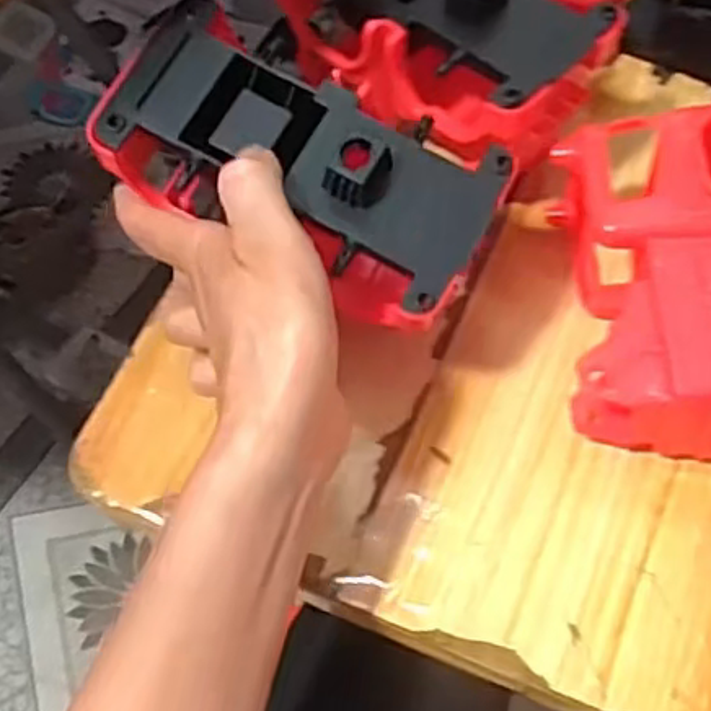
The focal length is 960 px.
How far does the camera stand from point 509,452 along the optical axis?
1.338ft

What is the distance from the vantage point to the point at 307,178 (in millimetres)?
361

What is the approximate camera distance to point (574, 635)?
0.369 metres

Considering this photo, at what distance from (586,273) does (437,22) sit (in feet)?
0.426

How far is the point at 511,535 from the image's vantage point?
389 millimetres

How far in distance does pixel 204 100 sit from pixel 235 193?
0.057 meters

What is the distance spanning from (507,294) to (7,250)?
838mm

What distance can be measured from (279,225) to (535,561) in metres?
0.171

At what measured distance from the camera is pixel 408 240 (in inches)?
14.03

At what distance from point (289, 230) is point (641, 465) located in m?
0.185

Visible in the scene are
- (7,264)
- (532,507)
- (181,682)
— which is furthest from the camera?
(7,264)

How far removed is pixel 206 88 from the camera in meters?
0.373

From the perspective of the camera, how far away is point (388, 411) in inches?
16.45

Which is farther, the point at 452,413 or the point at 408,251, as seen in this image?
the point at 452,413

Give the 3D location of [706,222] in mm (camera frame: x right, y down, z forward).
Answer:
(138, -52, 375)

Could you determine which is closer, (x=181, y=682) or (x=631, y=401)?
(x=181, y=682)

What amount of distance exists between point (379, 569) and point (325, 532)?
2.7 centimetres

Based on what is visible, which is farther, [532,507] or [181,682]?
[532,507]

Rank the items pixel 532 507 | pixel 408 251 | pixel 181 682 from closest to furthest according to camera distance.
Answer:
pixel 181 682 → pixel 408 251 → pixel 532 507

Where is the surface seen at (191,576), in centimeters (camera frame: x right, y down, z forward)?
(-5.1, 6.9, 29.6)

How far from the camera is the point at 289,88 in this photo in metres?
0.379

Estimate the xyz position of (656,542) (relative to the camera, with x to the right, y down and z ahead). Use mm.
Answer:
(122, 76, 386)

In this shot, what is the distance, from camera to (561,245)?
0.452 meters
